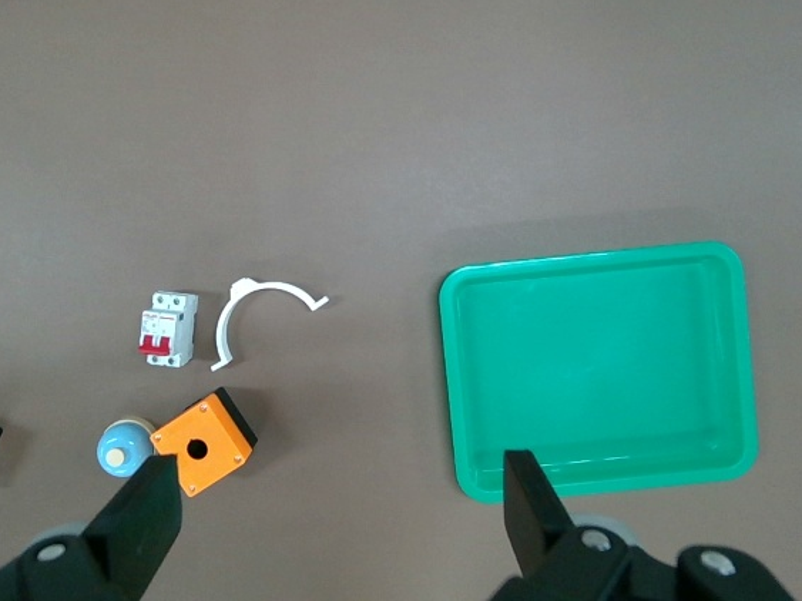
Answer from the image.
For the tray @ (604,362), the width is 13.1 in.
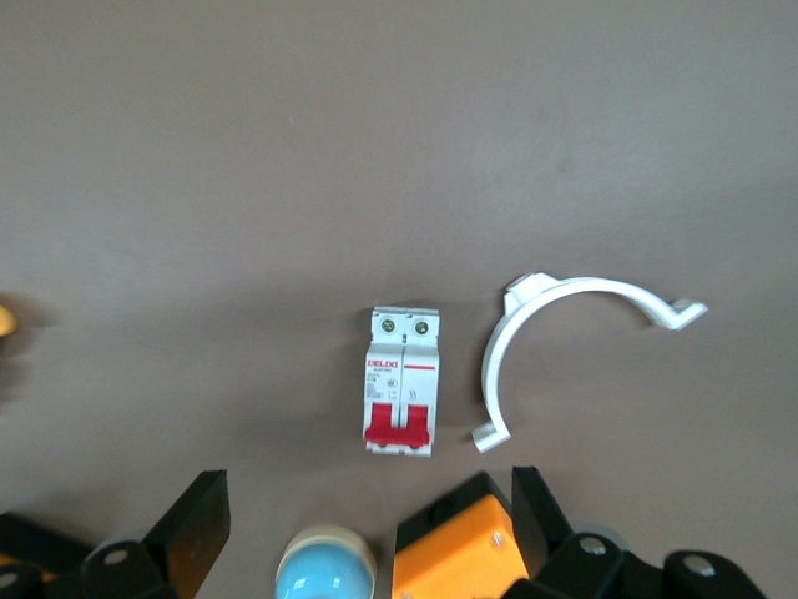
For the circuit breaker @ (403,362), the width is 1.3 in.
